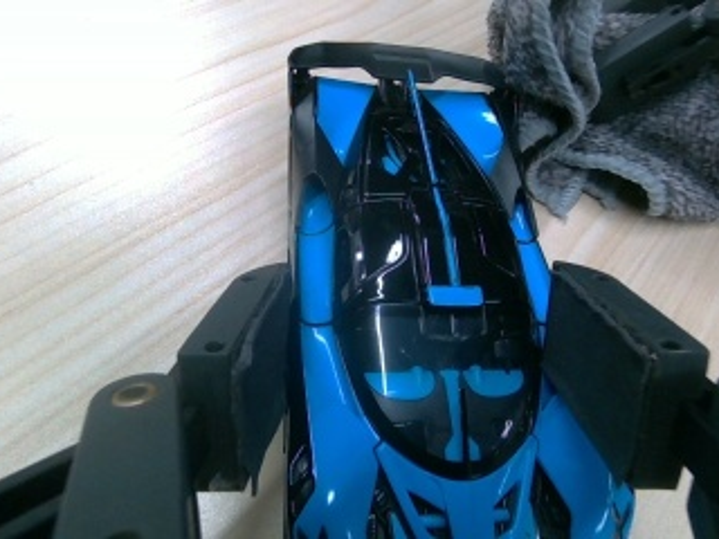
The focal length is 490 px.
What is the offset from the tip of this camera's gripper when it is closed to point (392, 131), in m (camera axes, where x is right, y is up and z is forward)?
(-0.005, 0.040, 0.000)

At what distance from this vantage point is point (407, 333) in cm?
9.8

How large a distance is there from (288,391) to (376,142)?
5.8 cm

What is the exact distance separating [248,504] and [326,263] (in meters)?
0.053

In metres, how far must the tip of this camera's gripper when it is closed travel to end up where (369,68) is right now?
0.063

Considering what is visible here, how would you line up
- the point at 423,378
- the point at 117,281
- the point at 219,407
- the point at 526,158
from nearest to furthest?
the point at 219,407 → the point at 423,378 → the point at 117,281 → the point at 526,158

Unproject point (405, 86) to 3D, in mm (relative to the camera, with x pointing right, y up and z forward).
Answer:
(12, 48, 127)

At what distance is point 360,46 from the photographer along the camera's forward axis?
0.130 metres

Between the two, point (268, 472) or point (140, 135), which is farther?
point (140, 135)

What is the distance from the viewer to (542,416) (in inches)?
3.41

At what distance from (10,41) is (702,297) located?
0.818ft

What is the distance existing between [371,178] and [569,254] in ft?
0.275

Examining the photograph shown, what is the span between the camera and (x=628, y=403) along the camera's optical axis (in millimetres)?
67

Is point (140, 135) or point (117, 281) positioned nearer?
point (117, 281)

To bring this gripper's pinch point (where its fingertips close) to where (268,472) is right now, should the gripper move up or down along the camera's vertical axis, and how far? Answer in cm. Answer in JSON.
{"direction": "down", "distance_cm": 3.4}

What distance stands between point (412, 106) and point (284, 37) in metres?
0.103

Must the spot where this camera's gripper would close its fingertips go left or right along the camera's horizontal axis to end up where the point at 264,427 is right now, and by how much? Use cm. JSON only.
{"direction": "left", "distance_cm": 2.8}

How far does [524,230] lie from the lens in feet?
0.355

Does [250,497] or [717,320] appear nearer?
[250,497]

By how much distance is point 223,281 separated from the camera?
132 mm

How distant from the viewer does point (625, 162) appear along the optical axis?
0.157 metres

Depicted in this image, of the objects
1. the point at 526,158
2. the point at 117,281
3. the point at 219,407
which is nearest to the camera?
the point at 219,407

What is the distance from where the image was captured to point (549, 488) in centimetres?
8.9

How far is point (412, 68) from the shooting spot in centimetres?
13.1

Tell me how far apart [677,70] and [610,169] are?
3.4 centimetres

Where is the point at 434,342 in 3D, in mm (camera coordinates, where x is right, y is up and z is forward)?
(15, -15, 98)

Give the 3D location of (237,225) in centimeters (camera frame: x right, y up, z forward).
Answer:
(-3.6, 1.3, 14.3)
